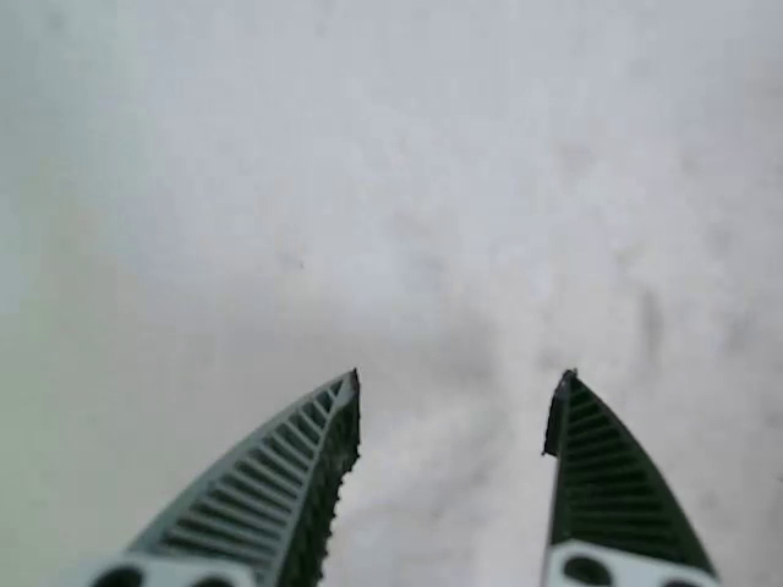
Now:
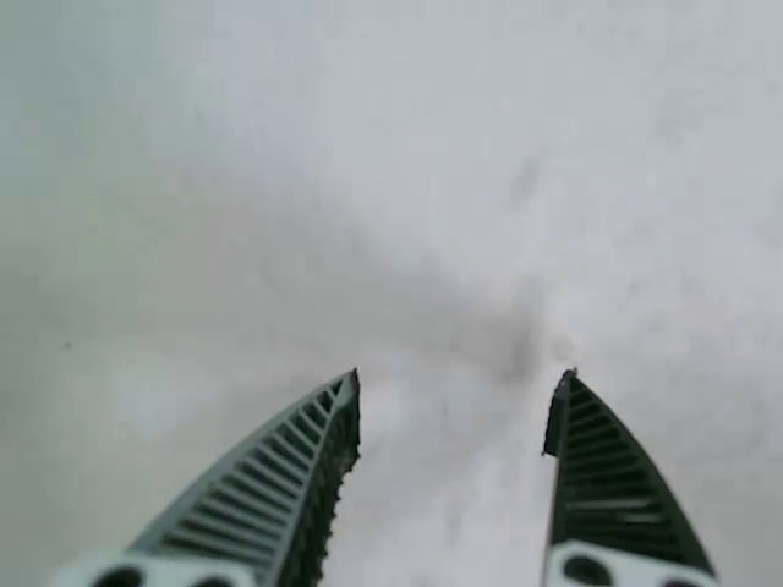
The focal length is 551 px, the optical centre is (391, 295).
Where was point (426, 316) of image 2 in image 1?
[178, 463]
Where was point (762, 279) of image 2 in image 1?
[431, 343]
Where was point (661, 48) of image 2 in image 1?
[265, 200]
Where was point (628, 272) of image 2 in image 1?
[320, 374]
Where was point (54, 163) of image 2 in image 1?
out of view
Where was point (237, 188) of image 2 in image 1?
[1, 411]
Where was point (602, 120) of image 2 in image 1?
[246, 267]
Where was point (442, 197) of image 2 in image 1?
[152, 366]
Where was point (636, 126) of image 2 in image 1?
[274, 262]
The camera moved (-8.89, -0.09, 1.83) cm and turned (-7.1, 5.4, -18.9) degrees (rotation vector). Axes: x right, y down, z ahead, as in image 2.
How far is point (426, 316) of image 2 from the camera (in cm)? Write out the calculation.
Same point in image 1: (178, 463)
Lens distortion: small
Without the rotation = (178, 463) rotated by (7.1, -5.4, 18.9) degrees = (89, 310)
Disparity in x = 89 - 426 = -337 px
Pixels from centre = 89 - 391 = -302 px
Depth = (focal length * move right - pixels from centre * move ahead) / disparity = (551 * (-8.89) - (-302) * 1.83) / (-337) = (-4898.39 - (-552.66)) / (-337) = -4345.73 / (-337) = 12.9 cm
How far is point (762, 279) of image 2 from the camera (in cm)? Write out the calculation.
Same point in image 1: (431, 343)
Lens distortion: small
Without the rotation = (431, 343) rotated by (7.1, -5.4, 18.9) degrees = (373, 278)
Disparity in x = 373 - 762 = -389 px
Pixels from centre = 373 - 391 = -18 px
Depth = (focal length * move right - pixels from centre * move ahead) / disparity = (551 * (-8.89) - (-18) * 1.83) / (-389) = (-4898.39 - (-32.94)) / (-389) = -4865.45 / (-389) = 12.5 cm
